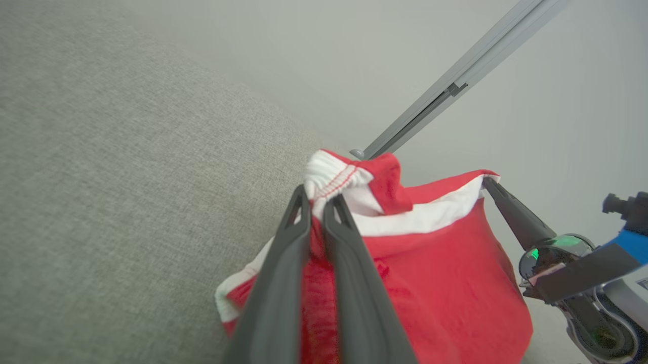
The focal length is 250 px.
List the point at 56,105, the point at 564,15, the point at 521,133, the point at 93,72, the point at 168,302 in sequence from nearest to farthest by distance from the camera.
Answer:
the point at 168,302, the point at 56,105, the point at 93,72, the point at 564,15, the point at 521,133

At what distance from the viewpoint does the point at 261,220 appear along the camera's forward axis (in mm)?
166

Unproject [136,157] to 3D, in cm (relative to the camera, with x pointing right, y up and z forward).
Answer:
(-10.8, 0.9, 14.2)

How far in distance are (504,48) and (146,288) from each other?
0.645 metres

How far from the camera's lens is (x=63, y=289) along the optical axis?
3.53 inches

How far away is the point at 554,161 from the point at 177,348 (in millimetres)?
826

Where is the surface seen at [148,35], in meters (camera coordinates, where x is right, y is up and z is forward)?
(-0.167, 0.133, 0.231)

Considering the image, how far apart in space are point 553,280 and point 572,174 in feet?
2.030

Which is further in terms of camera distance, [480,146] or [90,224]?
[480,146]

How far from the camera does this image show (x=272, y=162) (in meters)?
0.213

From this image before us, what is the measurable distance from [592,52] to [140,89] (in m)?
0.739

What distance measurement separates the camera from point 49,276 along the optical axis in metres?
0.089

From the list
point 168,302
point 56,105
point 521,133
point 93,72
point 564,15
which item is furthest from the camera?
point 521,133

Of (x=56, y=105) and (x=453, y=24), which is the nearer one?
(x=56, y=105)

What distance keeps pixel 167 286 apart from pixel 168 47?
8.95 inches

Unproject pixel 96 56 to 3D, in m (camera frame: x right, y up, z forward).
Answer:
(-0.164, 0.085, 0.172)

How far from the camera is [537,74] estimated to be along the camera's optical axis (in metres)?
0.495

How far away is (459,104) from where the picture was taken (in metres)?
0.555

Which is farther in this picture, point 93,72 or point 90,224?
point 93,72

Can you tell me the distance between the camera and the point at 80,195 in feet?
0.369

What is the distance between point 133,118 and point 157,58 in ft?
0.291

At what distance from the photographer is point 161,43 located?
0.234 metres

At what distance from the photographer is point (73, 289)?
0.091m
